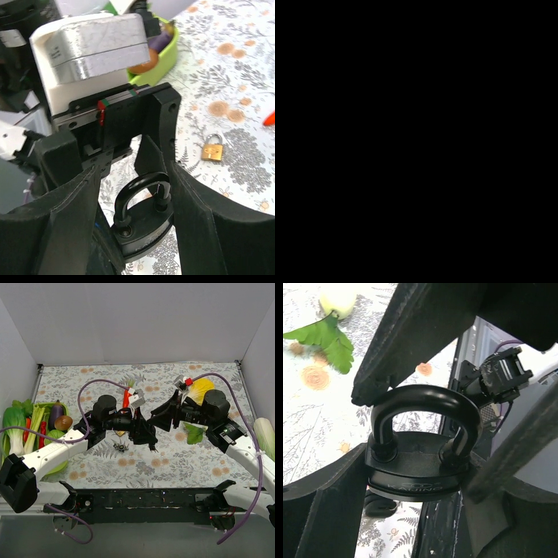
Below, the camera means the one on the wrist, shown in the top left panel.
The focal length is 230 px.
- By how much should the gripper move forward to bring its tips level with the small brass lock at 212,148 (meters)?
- 0.185m
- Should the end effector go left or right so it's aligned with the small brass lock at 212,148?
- right
